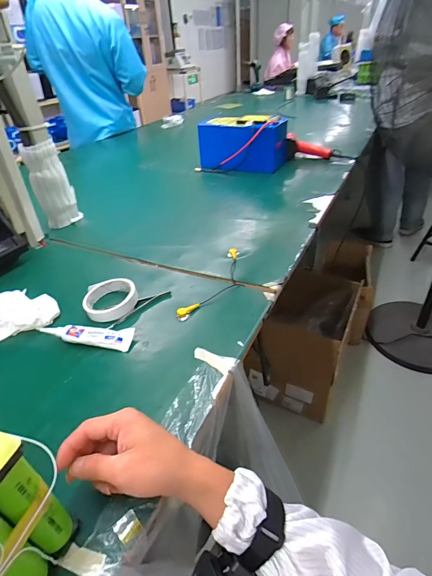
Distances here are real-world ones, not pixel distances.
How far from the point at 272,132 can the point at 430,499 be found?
1.198 meters

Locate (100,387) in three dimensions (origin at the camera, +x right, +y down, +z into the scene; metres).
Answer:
(-0.156, 0.135, 0.462)

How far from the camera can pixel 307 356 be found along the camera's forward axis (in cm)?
105.2

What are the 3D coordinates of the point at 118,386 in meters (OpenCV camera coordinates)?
(-0.132, 0.134, 0.461)

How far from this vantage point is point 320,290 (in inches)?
53.29

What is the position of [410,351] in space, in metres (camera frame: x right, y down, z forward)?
(0.773, 0.252, 1.349)

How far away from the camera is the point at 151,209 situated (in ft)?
3.016

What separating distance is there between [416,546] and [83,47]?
2.124 metres

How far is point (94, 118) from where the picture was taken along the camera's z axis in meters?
1.577

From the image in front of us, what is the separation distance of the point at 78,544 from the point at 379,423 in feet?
3.655

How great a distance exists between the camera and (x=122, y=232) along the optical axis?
818 mm

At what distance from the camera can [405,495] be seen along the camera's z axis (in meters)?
1.065

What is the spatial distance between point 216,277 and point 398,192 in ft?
4.685

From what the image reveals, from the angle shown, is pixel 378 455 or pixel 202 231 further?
pixel 378 455

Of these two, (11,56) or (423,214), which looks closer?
(11,56)

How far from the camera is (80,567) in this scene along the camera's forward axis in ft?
0.978

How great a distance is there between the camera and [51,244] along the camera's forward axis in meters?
0.789

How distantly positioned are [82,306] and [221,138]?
75.4cm

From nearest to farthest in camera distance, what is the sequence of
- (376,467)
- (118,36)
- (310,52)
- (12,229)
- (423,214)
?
(12,229) → (376,467) → (118,36) → (423,214) → (310,52)

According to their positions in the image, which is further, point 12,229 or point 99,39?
point 99,39

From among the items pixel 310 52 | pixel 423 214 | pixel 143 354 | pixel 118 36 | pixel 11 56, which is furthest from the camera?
pixel 310 52

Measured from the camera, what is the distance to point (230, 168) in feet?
3.612

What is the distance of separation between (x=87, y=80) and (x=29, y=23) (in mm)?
276
